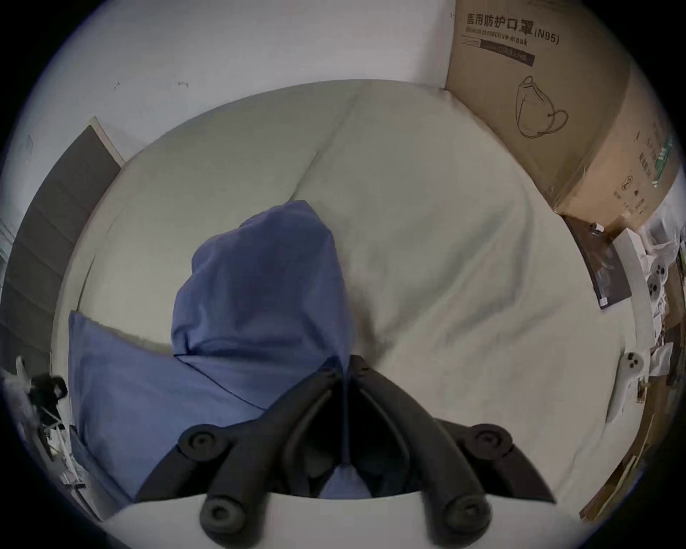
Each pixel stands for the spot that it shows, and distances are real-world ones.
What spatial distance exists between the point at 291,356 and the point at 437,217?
179 millimetres

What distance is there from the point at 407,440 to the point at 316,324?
3.94 inches

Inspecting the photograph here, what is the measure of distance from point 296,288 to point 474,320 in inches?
5.62

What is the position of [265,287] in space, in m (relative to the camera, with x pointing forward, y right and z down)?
(0.149, -0.060, 0.010)

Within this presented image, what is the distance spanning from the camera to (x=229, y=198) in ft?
0.697

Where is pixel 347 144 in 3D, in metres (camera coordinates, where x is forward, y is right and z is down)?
(0.244, 0.007, -0.181)

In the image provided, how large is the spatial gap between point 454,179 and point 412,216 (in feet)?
0.310

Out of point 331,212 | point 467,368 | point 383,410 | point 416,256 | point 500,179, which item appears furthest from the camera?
point 500,179

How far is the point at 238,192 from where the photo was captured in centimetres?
21.6

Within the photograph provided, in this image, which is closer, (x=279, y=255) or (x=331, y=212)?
(x=279, y=255)

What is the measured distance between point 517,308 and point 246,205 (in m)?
0.296

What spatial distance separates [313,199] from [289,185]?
41 mm

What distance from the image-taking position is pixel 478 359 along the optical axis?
12.5 cm

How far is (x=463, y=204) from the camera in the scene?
0.621 feet

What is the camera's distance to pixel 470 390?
11.6cm

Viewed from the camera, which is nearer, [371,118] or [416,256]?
[416,256]

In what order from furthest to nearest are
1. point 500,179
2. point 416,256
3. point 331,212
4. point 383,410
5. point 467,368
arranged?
point 500,179 > point 331,212 > point 416,256 > point 467,368 > point 383,410

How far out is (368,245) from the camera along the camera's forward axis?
6.75 inches

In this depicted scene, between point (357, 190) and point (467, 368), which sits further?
point (357, 190)

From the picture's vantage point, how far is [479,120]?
31.1 centimetres

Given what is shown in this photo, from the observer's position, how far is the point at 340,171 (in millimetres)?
217

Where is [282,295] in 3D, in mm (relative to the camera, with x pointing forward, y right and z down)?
(147, -46, 15)

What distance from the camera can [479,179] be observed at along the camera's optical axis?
0.685 feet
